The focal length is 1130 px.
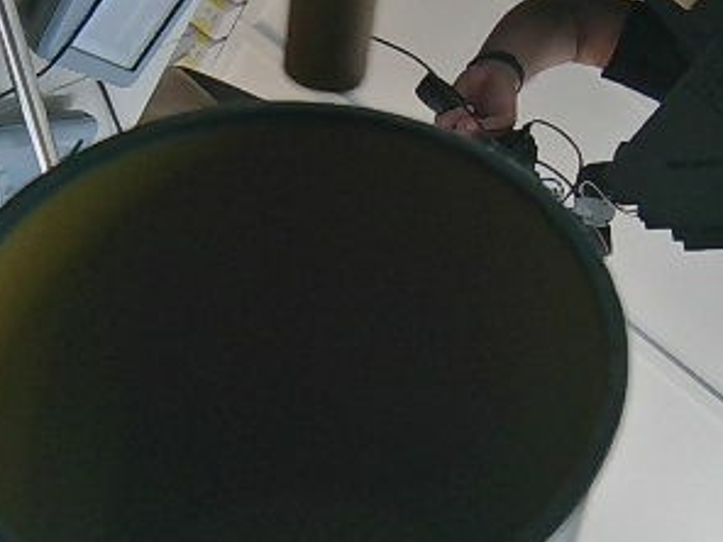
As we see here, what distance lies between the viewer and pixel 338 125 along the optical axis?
149 millimetres

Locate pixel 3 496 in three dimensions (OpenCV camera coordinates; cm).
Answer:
(-4.4, 2.8, 13.8)

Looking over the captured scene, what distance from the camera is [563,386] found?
0.140 meters

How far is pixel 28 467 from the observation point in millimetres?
148

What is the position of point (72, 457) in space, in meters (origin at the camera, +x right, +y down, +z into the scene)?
(-0.041, 0.027, 0.161)

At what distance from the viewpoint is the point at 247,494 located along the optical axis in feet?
0.614

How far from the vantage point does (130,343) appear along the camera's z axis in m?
0.162

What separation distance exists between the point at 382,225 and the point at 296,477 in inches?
2.02

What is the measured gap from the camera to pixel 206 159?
5.92 inches

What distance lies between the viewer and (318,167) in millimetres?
153

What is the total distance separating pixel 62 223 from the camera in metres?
0.143

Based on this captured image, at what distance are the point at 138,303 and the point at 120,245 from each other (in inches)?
0.43

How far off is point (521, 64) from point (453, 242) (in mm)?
1194

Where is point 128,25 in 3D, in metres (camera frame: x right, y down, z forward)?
(-0.198, -0.208, 0.960)

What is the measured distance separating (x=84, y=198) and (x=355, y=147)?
0.036 m

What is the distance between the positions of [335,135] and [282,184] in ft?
0.036

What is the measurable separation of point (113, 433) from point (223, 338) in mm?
22

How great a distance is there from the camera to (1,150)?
921 mm
